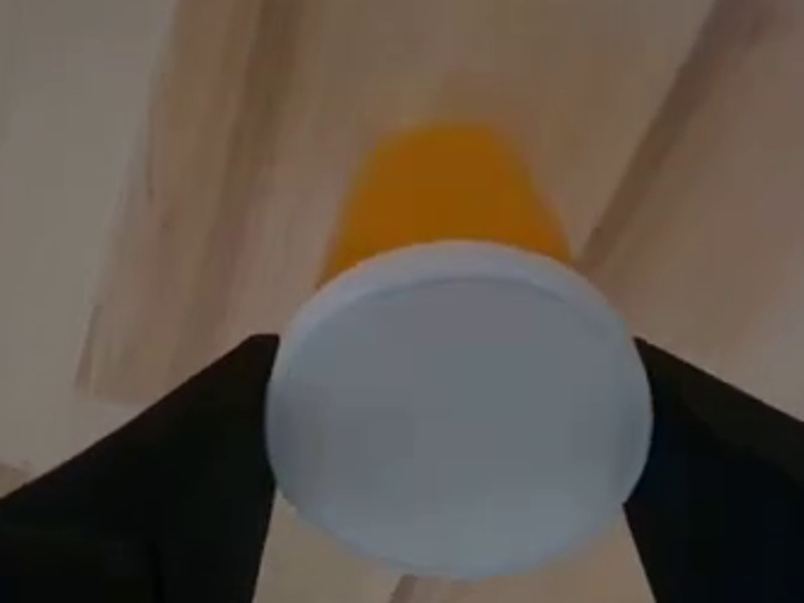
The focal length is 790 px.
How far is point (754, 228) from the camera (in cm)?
16.4
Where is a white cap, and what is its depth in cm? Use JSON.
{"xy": [458, 391], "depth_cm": 8.5}
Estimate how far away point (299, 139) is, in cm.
15.9
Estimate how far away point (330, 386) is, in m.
0.085
